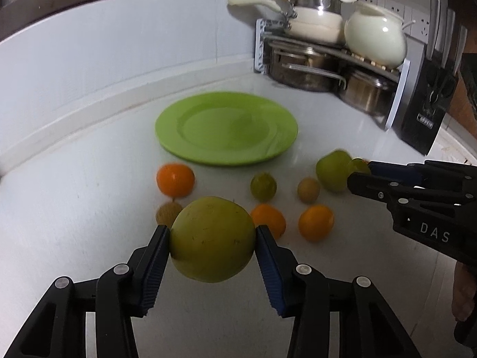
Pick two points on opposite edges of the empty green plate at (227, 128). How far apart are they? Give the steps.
Real size ≈ 21.6 cm
Opposite edges: (154, 128), (298, 128)
Apparent size = 298 − 154 = 144 px
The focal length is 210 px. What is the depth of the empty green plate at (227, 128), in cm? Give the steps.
Depth = focal length × real size ÷ apparent size = 210 × 21.6 ÷ 144 = 31.5 cm
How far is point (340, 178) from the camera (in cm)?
20.1
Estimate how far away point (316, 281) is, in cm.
6.4
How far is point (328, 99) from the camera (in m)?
0.438
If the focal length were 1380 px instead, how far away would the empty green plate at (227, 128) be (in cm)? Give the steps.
Depth = focal length × real size ÷ apparent size = 1380 × 21.6 ÷ 144 = 207.0 cm
